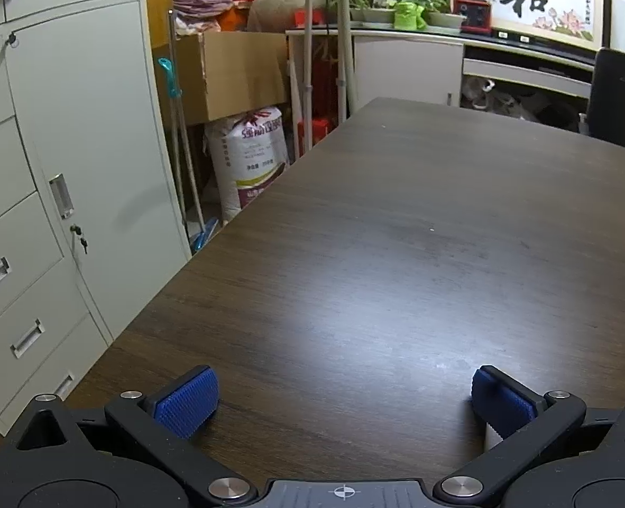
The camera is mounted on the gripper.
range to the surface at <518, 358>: 0.155 m.
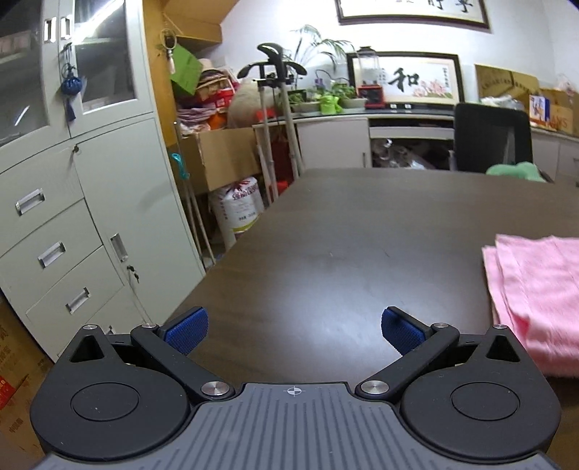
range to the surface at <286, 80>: 1.177 m.
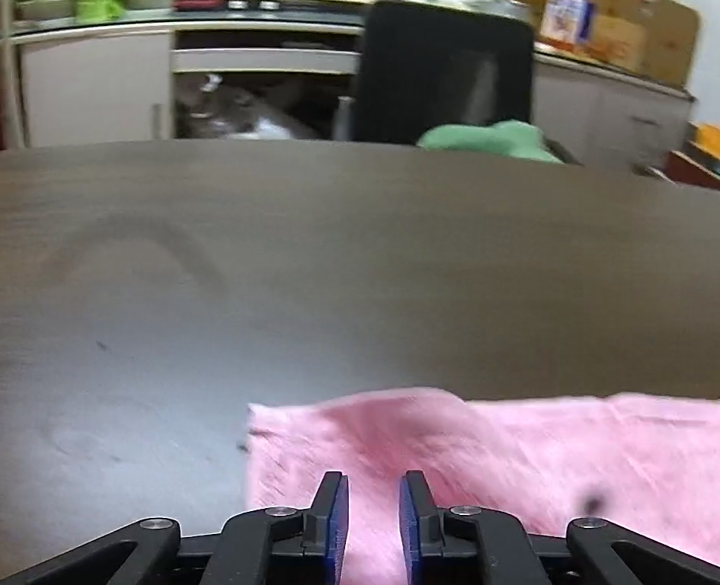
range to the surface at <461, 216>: 0.431 m.
